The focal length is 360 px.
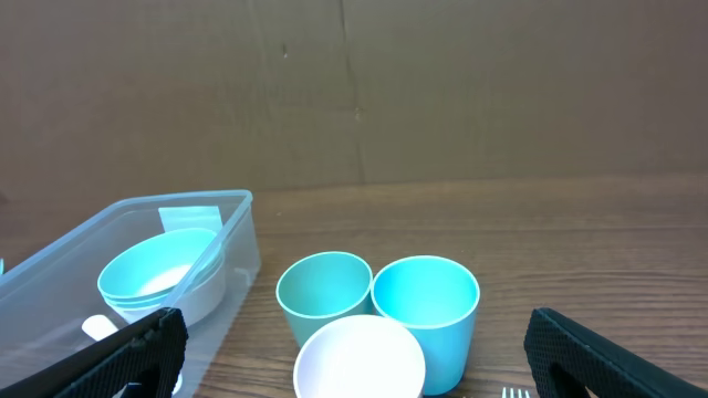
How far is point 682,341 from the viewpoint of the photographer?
285 mm

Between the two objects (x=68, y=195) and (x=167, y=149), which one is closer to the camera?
(x=167, y=149)

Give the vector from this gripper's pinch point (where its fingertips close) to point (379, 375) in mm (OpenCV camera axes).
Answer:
(17, 66, 107)

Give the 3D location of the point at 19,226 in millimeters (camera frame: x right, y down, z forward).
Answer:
(-628, 54, 673)

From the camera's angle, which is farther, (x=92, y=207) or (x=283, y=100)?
(x=92, y=207)

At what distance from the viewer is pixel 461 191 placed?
570mm

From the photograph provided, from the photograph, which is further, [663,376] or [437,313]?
[437,313]

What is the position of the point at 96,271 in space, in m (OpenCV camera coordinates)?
(-0.287, 0.084, 0.402)

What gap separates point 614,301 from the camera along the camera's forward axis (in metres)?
0.33

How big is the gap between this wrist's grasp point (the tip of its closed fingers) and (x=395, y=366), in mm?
131

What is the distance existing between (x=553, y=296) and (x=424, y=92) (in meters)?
0.34

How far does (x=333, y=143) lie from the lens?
612 millimetres

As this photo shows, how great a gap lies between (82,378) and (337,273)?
10.11 inches

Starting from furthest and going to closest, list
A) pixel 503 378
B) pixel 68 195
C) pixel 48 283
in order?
pixel 68 195
pixel 48 283
pixel 503 378

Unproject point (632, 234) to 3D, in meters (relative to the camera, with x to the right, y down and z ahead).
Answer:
(0.328, 0.044, 0.414)

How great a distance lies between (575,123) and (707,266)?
0.26 metres

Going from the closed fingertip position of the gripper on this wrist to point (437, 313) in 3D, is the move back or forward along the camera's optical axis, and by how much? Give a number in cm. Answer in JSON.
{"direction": "forward", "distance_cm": 19.9}

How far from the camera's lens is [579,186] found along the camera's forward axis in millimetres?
535

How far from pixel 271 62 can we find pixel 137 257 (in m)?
0.34

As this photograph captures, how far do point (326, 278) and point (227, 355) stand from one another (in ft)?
0.40

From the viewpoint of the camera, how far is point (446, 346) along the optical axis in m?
0.23

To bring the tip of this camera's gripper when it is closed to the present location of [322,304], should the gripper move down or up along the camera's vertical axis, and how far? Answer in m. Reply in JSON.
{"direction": "down", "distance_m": 0.060}

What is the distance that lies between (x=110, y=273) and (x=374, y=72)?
43.2 cm

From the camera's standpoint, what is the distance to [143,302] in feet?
1.06

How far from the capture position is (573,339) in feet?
0.24

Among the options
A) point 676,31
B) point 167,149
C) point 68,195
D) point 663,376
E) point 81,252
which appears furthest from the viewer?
point 68,195

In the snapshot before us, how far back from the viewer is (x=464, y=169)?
0.60 metres
